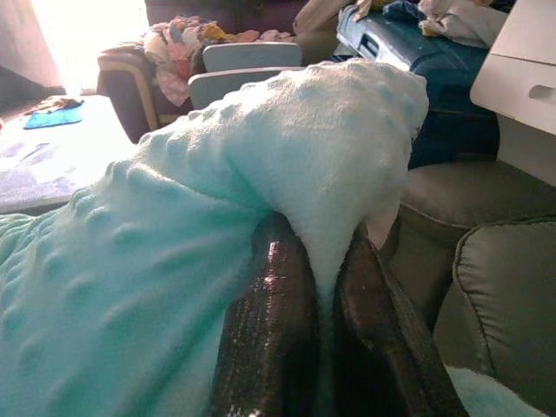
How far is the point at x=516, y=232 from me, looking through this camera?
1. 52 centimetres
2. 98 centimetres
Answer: 1. 52 centimetres
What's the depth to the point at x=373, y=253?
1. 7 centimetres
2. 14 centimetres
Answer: 1. 7 centimetres
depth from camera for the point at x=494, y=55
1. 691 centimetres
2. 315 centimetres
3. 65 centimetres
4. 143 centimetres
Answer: 3. 65 centimetres
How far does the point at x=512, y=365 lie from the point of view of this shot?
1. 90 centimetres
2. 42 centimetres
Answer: 2. 42 centimetres
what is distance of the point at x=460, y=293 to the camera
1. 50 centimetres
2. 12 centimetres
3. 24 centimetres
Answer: 1. 50 centimetres
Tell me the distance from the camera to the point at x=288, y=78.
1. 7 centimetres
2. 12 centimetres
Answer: 2. 12 centimetres
